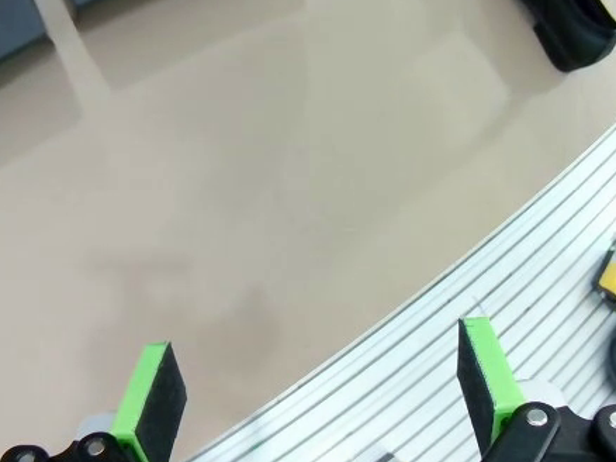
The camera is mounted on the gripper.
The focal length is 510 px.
Q: Distance of the spot at 525,295 from the lens?
A: 69.1 centimeters
Q: what is distance of the spot at 584,10 to the camera
A: 50.2 centimeters
Q: Give me the range from the camera to the spot at 298,138.
A: 47.5 centimeters
